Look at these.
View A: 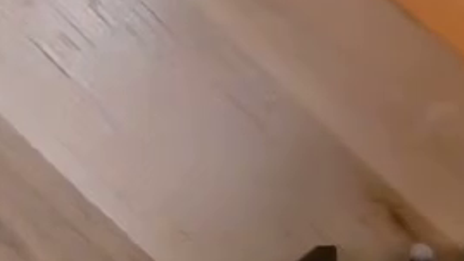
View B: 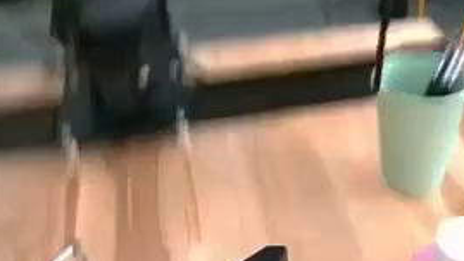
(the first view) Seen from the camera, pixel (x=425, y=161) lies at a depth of 9.9 cm.
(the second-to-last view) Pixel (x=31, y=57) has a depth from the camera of 12.0 cm.
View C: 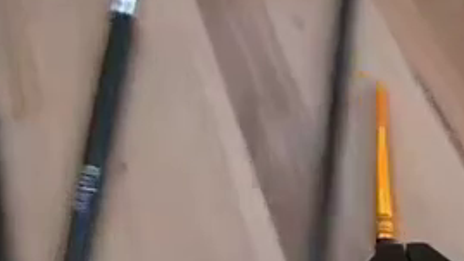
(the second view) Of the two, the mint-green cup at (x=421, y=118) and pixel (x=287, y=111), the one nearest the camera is the mint-green cup at (x=421, y=118).
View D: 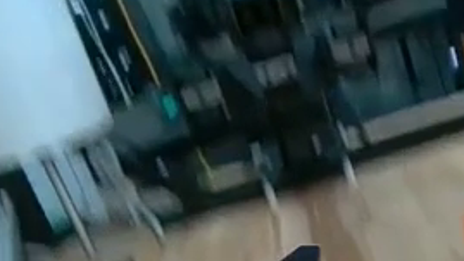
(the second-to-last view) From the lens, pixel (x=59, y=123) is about 14.6 cm away.
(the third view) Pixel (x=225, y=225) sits 12.0 cm from the camera.
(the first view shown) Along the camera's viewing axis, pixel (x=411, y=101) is 10.0 cm out.
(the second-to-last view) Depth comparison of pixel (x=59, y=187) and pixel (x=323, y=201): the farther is pixel (x=59, y=187).
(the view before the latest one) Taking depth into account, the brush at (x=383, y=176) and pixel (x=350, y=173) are 0.7 cm apart.
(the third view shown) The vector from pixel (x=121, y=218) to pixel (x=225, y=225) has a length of 2.4 cm.
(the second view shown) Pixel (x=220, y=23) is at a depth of 295.7 cm.
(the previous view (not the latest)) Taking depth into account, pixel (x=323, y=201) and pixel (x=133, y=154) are 4.6 cm apart.
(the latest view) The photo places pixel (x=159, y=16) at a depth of 358.3 cm.
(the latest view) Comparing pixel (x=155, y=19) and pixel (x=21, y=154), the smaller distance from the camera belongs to pixel (x=21, y=154).
